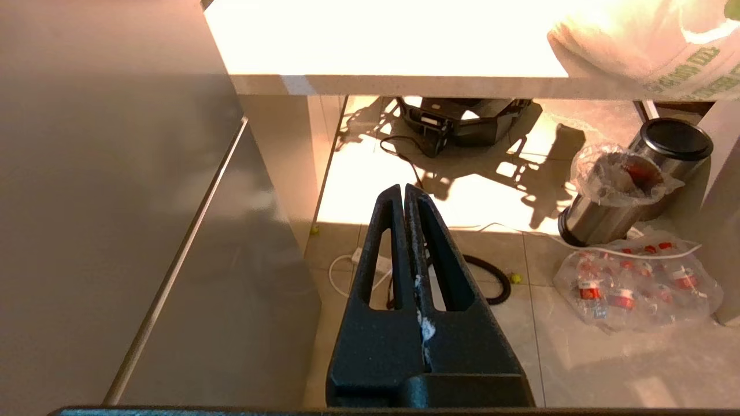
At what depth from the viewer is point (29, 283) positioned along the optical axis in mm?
250

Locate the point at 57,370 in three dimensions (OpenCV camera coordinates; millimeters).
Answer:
(-232, 115, 271)

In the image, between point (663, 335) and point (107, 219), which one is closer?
point (107, 219)

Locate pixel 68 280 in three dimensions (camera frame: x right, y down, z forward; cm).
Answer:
(-23.0, 5.1, 27.9)

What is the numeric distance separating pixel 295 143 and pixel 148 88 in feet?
2.347

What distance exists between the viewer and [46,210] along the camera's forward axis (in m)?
0.261

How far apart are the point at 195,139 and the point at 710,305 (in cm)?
133.6

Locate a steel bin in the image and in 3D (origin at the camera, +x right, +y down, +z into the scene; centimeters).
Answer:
(613,202), at (66.9, -3.0, 103.2)

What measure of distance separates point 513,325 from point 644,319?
0.355 meters

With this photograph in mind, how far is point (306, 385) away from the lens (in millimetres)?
1062

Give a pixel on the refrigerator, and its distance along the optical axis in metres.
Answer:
[104,202], 0.312 metres

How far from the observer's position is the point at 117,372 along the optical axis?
1.082ft

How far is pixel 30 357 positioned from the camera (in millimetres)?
252

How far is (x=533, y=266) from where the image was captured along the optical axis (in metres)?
1.232

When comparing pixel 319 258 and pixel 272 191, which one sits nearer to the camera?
pixel 272 191

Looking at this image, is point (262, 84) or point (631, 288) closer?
point (262, 84)

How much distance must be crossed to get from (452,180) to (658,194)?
67.2cm

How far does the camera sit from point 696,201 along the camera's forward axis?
117.8 cm

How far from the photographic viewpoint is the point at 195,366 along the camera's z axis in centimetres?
45.9
